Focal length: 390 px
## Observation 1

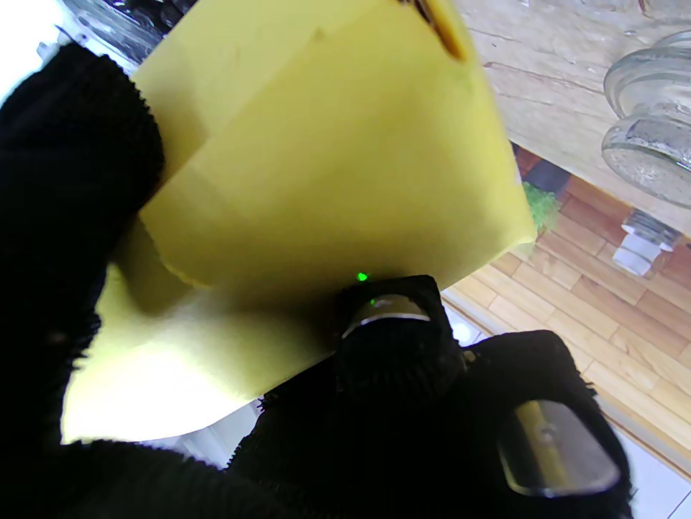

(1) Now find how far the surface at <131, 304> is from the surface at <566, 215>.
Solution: About 572 millimetres.
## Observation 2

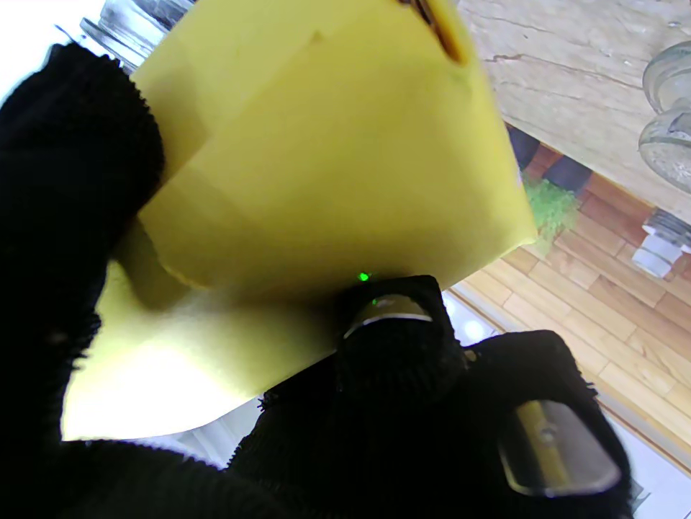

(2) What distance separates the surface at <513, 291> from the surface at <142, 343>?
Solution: About 532 millimetres.
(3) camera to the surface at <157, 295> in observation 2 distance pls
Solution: About 86 millimetres.
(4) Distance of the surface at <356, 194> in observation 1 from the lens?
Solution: About 77 millimetres.
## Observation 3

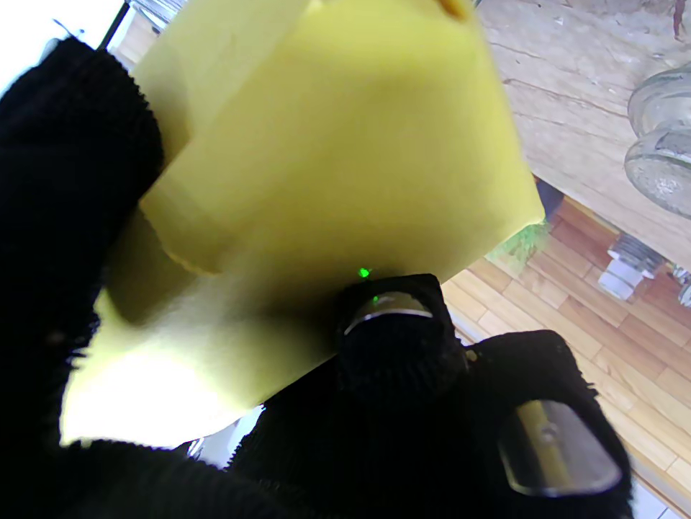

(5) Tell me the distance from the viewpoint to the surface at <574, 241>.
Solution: About 543 millimetres.
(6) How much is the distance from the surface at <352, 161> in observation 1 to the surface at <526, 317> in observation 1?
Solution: About 529 millimetres.
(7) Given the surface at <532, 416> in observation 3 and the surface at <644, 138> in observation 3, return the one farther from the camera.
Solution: The surface at <644, 138> in observation 3.
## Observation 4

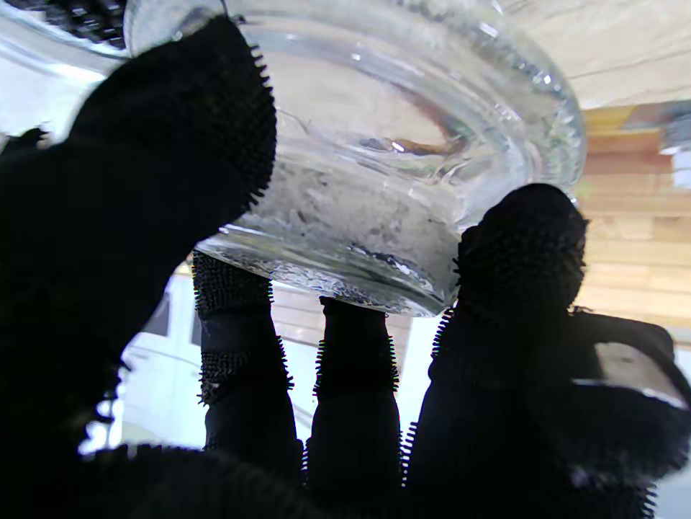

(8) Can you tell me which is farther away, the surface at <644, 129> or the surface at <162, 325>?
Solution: The surface at <162, 325>.
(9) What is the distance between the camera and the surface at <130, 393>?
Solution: About 1142 millimetres.
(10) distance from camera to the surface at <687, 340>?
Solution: About 368 millimetres.
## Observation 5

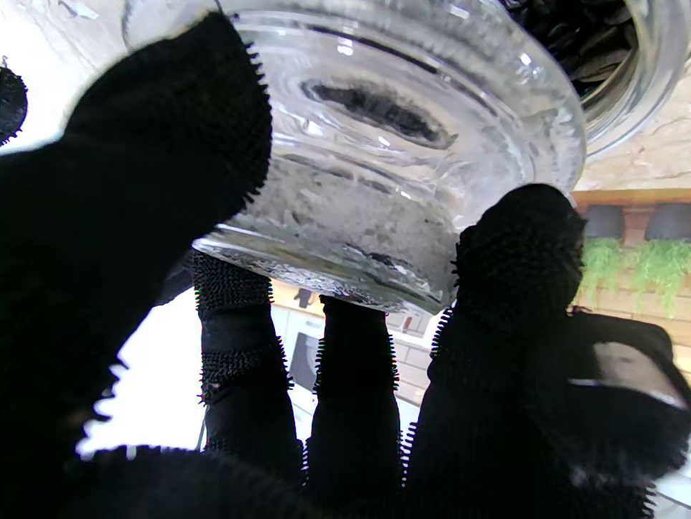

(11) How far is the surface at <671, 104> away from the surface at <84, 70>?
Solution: About 576 millimetres.
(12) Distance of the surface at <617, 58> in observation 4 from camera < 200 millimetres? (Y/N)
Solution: N.
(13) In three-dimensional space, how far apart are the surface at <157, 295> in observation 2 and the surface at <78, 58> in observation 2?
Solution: About 44 millimetres.
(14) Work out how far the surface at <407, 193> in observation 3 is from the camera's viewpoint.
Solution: About 79 millimetres.
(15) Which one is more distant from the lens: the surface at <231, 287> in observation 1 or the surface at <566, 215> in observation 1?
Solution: The surface at <566, 215> in observation 1.
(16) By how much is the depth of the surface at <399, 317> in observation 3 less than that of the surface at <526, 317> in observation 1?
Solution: 455 millimetres.
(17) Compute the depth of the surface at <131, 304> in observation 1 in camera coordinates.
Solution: About 82 millimetres.
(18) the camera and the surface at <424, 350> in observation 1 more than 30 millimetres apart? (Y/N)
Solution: Y.
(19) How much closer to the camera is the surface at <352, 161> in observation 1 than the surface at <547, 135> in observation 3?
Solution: 279 millimetres.
